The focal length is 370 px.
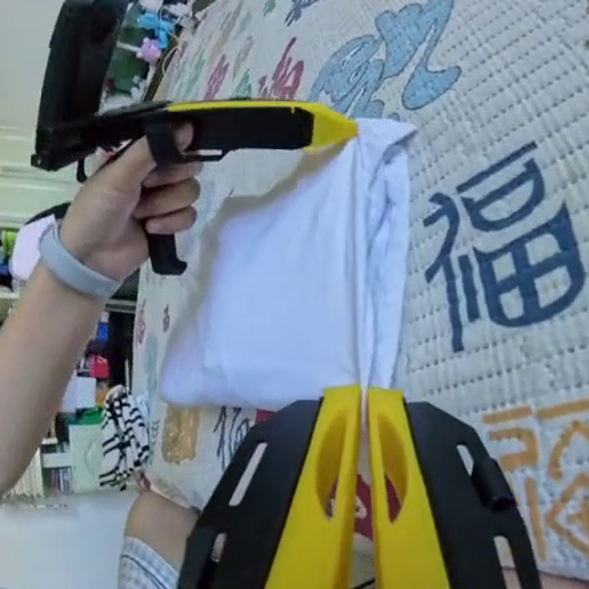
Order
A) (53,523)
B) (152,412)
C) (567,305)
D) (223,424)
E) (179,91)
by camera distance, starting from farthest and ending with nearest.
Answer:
(53,523) → (179,91) → (152,412) → (223,424) → (567,305)

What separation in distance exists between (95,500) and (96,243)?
8.860ft

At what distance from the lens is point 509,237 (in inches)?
5.68

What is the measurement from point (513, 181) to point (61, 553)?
2.98m

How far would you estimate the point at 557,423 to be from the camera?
0.11m

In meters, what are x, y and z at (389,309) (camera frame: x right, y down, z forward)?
(0.048, 0.007, 0.188)

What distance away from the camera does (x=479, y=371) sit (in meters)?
0.14

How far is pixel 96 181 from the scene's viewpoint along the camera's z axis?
242mm

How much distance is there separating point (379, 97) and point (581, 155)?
0.15 m

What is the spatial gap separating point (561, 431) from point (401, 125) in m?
0.18

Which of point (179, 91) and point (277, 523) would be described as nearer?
point (277, 523)

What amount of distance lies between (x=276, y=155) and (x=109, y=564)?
9.500 ft

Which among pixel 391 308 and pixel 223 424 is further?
pixel 223 424

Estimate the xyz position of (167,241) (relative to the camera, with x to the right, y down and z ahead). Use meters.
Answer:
(-0.098, -0.043, 0.291)

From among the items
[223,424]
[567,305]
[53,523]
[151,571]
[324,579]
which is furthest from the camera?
[53,523]

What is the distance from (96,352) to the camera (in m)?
2.40

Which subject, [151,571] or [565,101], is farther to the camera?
[151,571]

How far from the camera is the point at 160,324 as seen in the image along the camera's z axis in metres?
0.68

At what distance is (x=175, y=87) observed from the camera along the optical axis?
47.16 inches

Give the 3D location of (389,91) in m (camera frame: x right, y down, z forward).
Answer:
(0.055, -0.135, 0.228)

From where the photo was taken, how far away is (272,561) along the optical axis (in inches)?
2.31

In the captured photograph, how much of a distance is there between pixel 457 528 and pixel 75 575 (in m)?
3.00

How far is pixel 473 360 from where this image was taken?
14.5 cm
